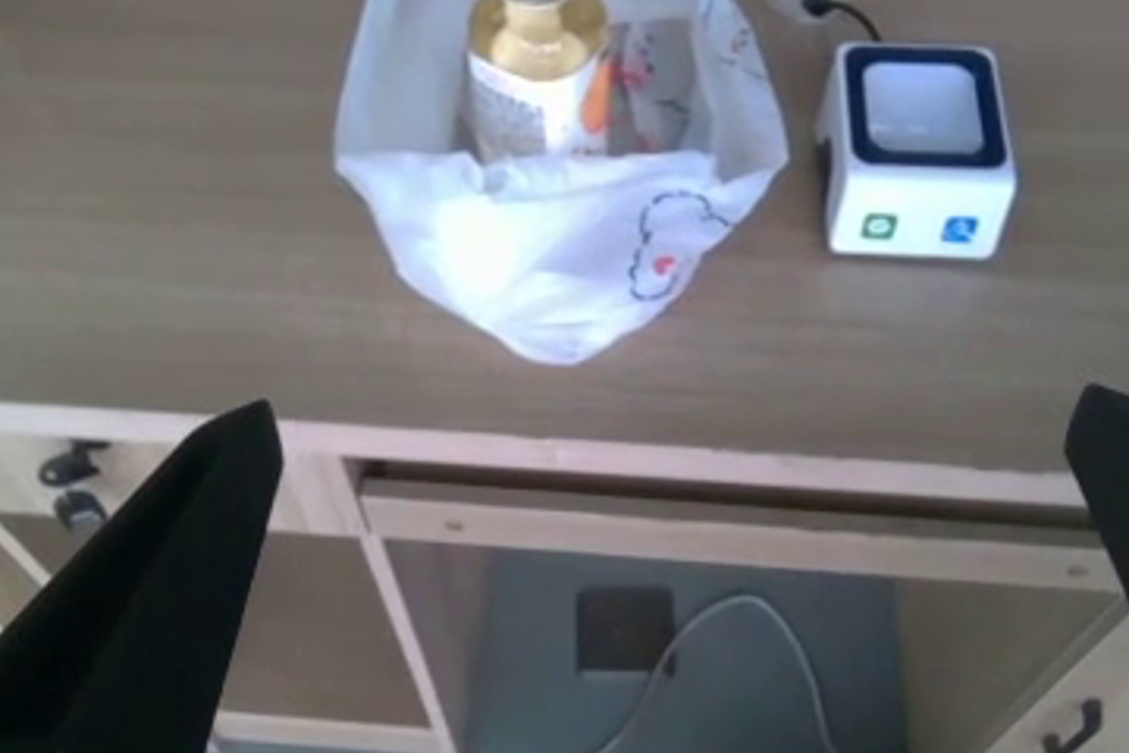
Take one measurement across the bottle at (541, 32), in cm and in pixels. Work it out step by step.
Real size ≈ 6.5 cm
Opposite edges: (473, 36), (608, 29)
Size in pixels = √((608 - 473)² + (36 - 29)²) = 135 px
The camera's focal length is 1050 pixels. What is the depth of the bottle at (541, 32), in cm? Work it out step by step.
Distance = focal length × real size / size in pixels = 1050 × 6.5 / 135 = 50.6 cm
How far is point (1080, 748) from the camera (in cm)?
90.7
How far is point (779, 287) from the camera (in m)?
0.595
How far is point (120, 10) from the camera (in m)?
0.741
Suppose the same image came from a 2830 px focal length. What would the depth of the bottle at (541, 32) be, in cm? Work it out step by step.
Distance = focal length × real size / size in pixels = 2830 × 6.5 / 135 = 136.3 cm
